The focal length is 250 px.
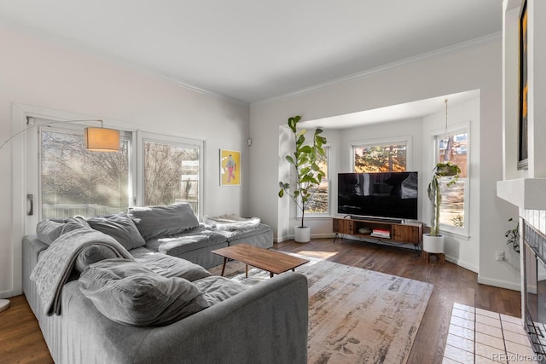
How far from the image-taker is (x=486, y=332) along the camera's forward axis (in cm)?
198

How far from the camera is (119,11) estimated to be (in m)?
2.40

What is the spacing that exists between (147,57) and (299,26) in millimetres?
2038

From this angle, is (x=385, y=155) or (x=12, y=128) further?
(x=385, y=155)

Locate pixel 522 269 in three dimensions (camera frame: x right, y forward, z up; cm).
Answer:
(203, 203, -71)

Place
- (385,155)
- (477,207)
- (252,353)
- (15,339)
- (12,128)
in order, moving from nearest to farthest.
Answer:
(252,353)
(15,339)
(12,128)
(477,207)
(385,155)

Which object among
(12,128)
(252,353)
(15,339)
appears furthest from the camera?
(12,128)

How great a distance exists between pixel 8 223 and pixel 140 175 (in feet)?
4.66

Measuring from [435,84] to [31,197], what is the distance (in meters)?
4.97

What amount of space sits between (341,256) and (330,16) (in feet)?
10.6

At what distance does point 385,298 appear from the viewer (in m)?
2.54

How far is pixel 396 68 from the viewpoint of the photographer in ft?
11.5

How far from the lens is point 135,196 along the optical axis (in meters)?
3.58

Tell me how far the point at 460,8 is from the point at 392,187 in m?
2.62

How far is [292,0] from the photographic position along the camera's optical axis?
2246 mm

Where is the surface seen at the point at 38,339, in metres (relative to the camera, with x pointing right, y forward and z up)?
(-1.77, 1.88, -1.19)

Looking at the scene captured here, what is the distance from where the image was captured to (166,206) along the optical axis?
11.8 feet

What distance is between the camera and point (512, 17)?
170 centimetres

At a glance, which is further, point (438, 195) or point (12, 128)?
point (438, 195)

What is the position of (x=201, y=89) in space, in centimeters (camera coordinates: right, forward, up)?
(-123, 431, 161)

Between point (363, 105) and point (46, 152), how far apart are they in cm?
418

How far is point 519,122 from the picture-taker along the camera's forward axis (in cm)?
160

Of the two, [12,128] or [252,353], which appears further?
[12,128]
